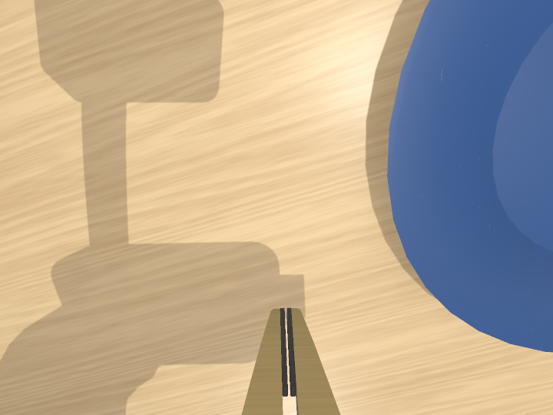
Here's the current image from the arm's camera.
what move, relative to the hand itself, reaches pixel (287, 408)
0 cm to the right, 10 cm down, 2 cm forward
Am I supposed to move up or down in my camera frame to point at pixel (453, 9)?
Up
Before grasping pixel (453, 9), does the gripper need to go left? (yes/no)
No
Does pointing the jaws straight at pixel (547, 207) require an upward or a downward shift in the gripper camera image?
Up
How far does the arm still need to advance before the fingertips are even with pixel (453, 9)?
Roughly 4 cm
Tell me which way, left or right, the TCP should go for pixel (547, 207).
Right
